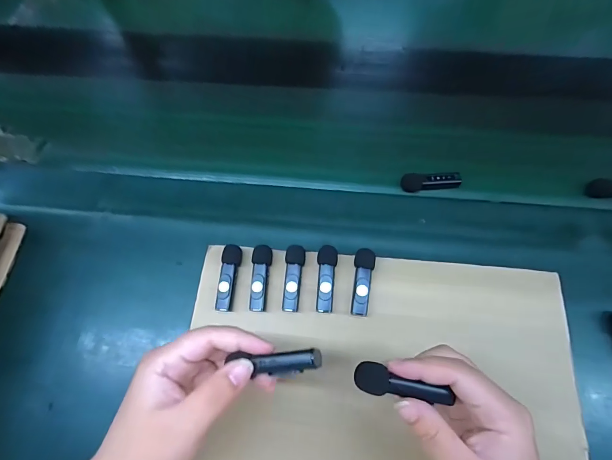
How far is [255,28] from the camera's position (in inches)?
28.69

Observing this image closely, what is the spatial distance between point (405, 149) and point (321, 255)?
226mm

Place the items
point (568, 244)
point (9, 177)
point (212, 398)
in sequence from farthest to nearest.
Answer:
point (9, 177) → point (568, 244) → point (212, 398)

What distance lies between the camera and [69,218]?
364 mm

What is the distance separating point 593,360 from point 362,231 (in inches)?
9.29

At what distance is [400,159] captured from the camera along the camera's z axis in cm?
46.3

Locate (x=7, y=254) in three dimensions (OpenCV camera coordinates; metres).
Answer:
(-0.316, 0.026, 0.358)

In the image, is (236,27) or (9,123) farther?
(236,27)

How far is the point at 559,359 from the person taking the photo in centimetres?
30.0

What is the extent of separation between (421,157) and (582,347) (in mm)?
270

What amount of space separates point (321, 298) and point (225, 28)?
25.99 inches

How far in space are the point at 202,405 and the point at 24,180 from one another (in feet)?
1.185

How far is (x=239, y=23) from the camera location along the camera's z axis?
2.346 ft

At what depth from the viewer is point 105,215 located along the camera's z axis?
1.219 ft

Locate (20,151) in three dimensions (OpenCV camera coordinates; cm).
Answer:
(-35.1, -9.6, 41.5)

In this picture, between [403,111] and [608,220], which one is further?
[403,111]

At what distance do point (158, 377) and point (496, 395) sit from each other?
207mm

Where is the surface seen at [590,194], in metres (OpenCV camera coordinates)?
(0.306, -0.038, 0.364)

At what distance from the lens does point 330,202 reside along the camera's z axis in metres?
0.358

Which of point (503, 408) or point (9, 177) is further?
point (9, 177)

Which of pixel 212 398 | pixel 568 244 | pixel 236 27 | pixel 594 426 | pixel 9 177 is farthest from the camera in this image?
pixel 236 27

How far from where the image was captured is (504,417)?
0.659 ft

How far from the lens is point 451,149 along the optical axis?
44.9 centimetres
